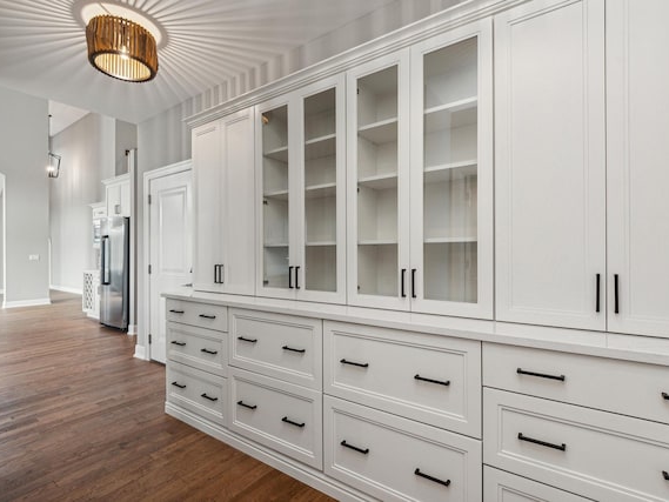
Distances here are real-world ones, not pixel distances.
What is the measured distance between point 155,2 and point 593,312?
9.57 ft

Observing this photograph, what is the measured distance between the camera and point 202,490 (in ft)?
6.36

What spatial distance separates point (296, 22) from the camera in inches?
98.2

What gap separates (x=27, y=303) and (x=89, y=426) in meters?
7.03

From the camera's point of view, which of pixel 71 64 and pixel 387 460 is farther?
pixel 71 64

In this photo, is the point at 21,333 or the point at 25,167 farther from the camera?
the point at 25,167

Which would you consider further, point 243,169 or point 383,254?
point 243,169

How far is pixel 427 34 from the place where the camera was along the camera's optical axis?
171 centimetres

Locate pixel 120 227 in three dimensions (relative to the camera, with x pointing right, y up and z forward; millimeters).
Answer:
(-3377, 372, 5719)

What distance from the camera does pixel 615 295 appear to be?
126 cm

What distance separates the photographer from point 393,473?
165cm

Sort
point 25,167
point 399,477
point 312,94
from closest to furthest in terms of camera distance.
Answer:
point 399,477
point 312,94
point 25,167

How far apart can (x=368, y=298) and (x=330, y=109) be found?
1.13 metres

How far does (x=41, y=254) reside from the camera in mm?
8040

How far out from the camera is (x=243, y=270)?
251cm

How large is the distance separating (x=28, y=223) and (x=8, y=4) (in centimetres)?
731

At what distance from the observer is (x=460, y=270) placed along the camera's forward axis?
167 cm

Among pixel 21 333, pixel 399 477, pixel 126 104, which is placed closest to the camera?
pixel 399 477

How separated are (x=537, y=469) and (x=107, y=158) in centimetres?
993

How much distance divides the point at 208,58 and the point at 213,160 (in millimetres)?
947

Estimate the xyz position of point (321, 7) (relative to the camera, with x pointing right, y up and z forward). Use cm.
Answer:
(-8, 161, 234)

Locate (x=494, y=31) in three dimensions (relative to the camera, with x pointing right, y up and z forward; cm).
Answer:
(70, 96, 152)

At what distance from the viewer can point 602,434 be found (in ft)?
3.88
